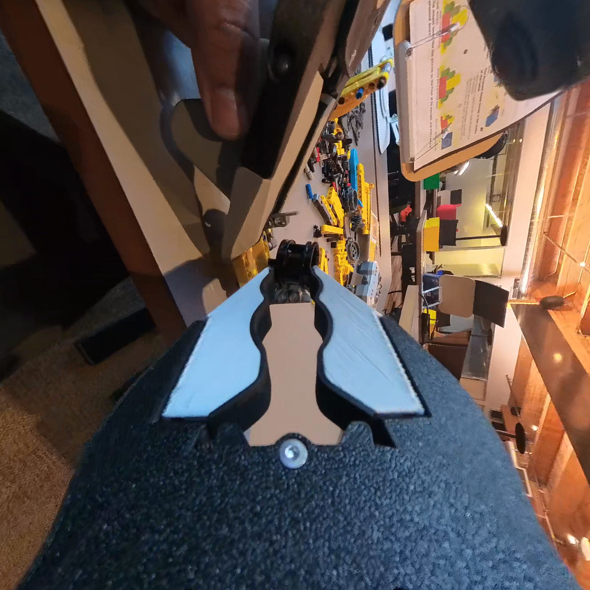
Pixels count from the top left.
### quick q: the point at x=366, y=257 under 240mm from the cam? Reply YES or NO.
NO

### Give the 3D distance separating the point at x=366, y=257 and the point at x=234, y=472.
approx. 449mm

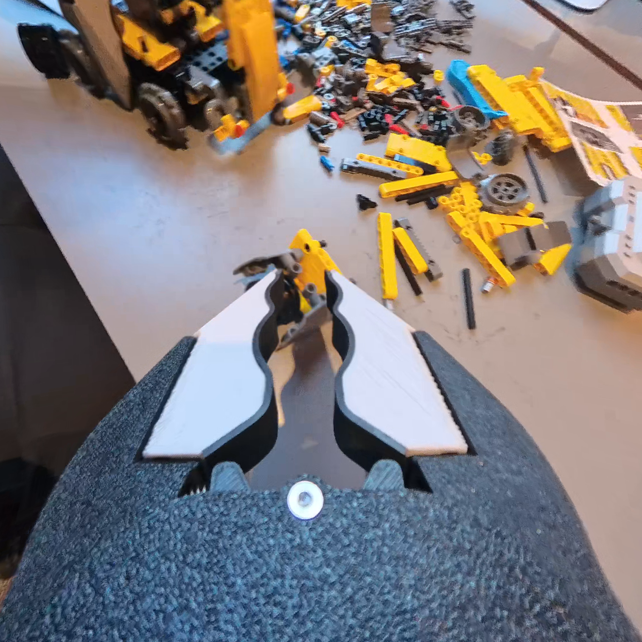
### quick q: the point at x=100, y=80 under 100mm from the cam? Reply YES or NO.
NO

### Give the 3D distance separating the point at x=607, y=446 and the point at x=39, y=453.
approx. 432mm

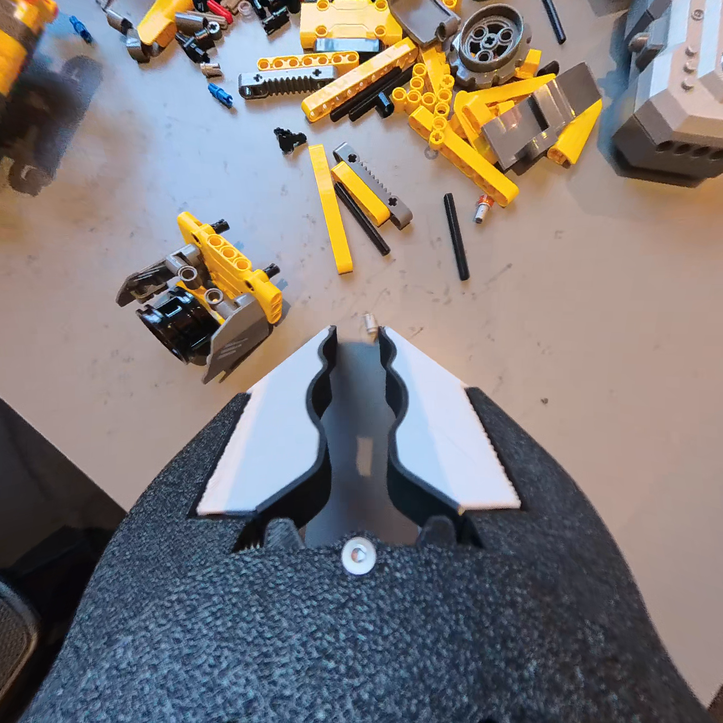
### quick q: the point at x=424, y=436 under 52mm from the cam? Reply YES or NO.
NO

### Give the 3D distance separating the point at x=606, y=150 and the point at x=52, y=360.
approx. 315mm

